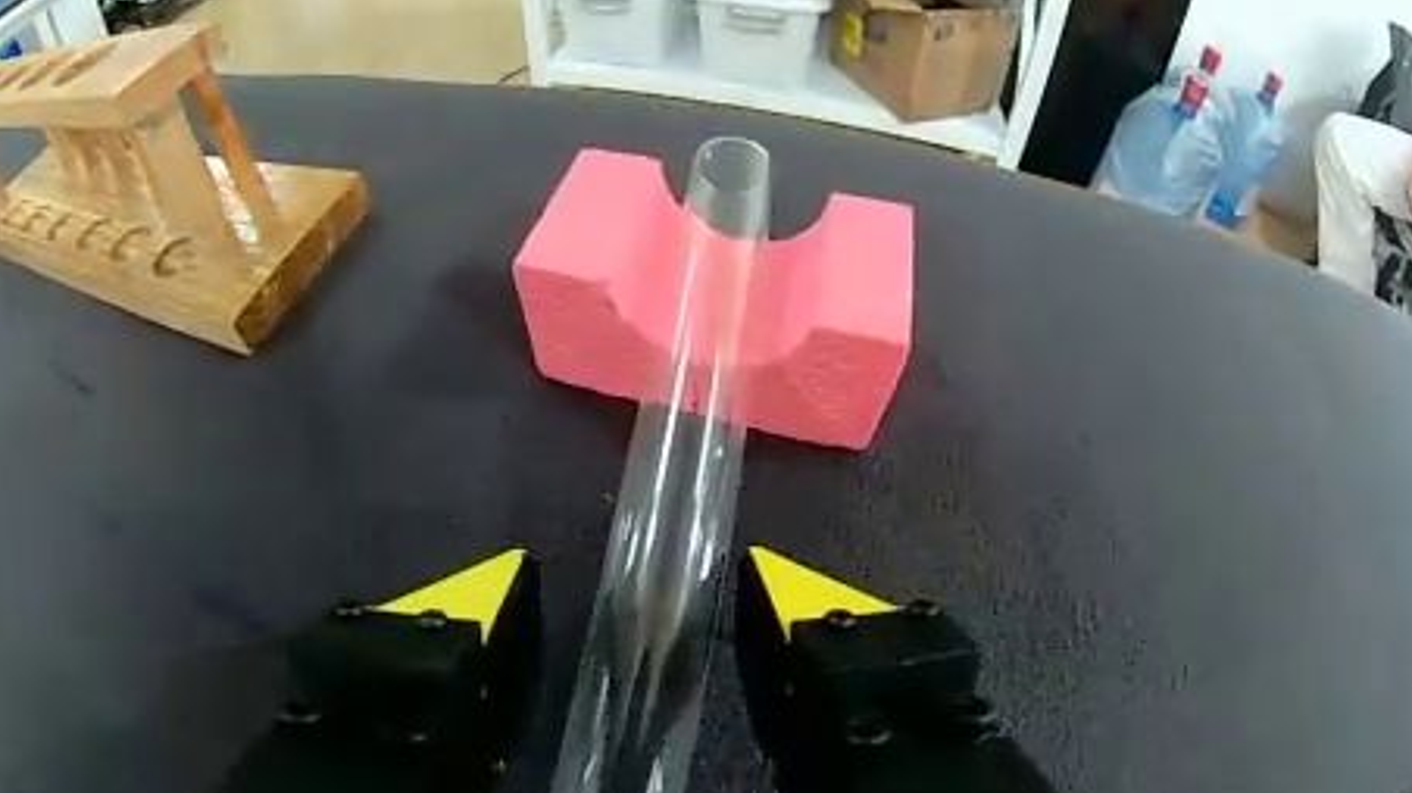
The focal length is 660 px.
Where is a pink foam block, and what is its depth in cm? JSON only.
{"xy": [807, 304], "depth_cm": 12.6}
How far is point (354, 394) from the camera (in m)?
0.153
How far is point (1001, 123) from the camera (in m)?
1.361
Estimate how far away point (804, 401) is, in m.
0.136
